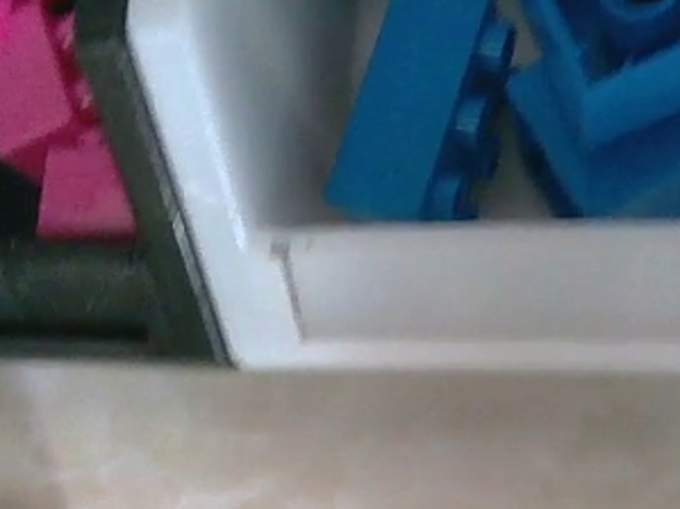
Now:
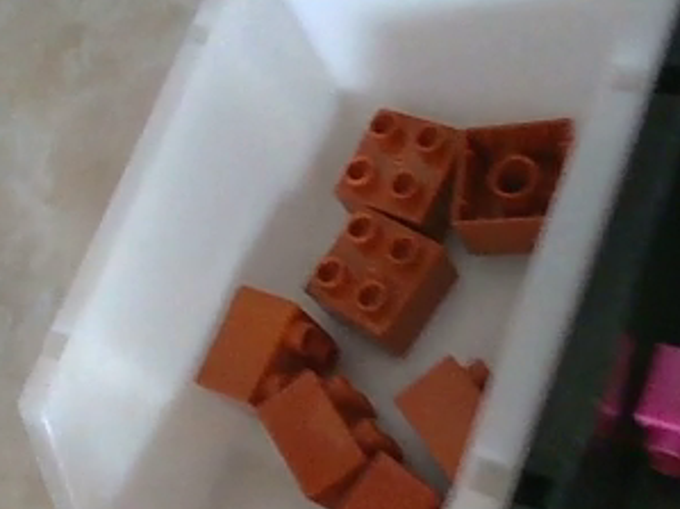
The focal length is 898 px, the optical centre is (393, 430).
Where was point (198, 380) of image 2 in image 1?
out of view
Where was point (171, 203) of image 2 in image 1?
out of view
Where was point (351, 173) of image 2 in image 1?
out of view
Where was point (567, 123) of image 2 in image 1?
out of view
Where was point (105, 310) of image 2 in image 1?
out of view
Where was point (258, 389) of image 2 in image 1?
out of view
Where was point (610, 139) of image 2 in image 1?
out of view
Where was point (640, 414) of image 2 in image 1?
out of view
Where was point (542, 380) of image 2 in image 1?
out of view
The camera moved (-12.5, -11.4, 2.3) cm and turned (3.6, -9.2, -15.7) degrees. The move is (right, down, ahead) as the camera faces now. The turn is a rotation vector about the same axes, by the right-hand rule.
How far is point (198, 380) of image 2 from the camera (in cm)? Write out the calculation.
Match in image 1: out of view, so can't triangulate
Depth ≈ 25.6 cm
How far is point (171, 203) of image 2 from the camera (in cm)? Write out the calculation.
Match in image 1: out of view, so can't triangulate
Depth ≈ 23.1 cm
